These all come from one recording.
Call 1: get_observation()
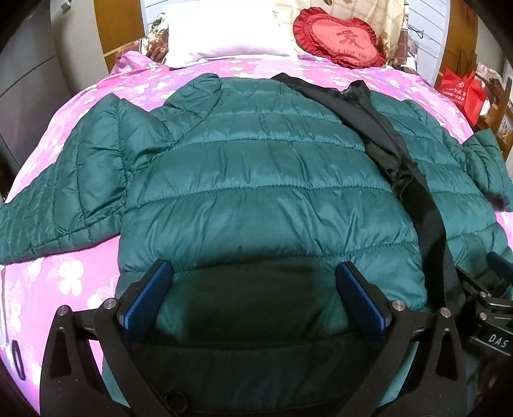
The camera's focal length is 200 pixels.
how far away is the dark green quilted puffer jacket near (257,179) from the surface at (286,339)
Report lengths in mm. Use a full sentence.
The 3D distance between the surface at (286,339) and the dark green quilted puffer jacket near (257,179) comes to 95 mm.
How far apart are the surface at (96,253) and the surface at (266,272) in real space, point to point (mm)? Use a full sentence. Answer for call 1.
The actual distance between the surface at (96,253) and the surface at (266,272) is close to 140 mm.
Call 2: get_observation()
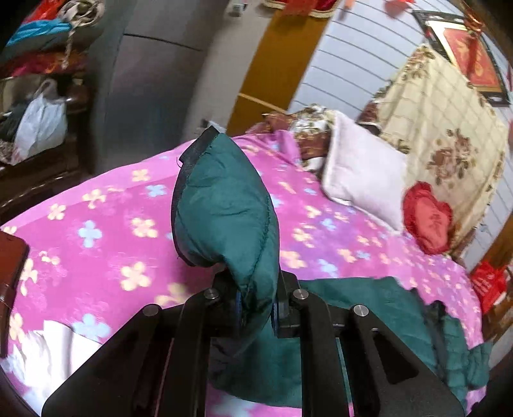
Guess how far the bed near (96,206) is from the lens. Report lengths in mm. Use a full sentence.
From the viewpoint of this photo, the bed near (96,206) is 225 mm away.
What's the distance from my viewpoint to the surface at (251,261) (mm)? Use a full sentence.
The estimated depth of the surface at (251,261) from the camera is 82 mm.
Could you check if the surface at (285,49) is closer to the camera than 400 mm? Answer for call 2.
no
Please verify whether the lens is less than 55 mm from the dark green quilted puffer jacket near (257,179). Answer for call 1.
no
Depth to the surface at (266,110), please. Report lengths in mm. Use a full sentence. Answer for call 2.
The surface at (266,110) is at a depth of 1059 mm.
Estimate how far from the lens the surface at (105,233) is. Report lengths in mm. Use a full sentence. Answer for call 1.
The estimated depth of the surface at (105,233) from the camera is 128 mm.
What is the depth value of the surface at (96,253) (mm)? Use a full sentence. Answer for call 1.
In camera coordinates, the surface at (96,253) has a depth of 124 mm.
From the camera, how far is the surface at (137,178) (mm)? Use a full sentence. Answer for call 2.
The estimated depth of the surface at (137,178) from the camera is 310 mm.
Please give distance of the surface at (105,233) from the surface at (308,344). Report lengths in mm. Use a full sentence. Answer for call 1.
distance from the surface at (105,233) to the surface at (308,344) is roughly 161 mm
